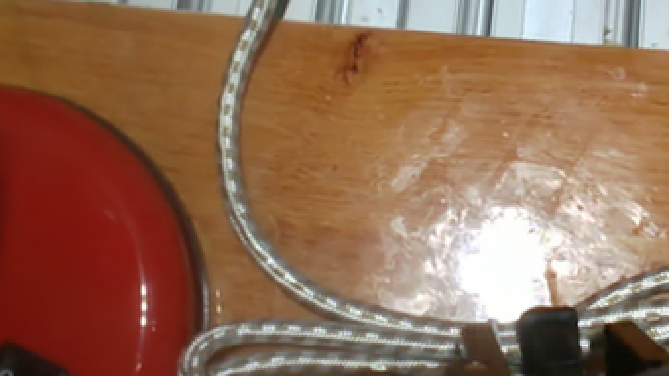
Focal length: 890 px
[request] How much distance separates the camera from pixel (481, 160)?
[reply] Approx. 26.2 centimetres.
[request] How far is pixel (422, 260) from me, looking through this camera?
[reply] Approx. 25.9 centimetres.
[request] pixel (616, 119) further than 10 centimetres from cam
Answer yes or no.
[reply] Yes.
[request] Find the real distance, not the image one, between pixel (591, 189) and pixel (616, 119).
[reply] Approx. 2.3 centimetres.
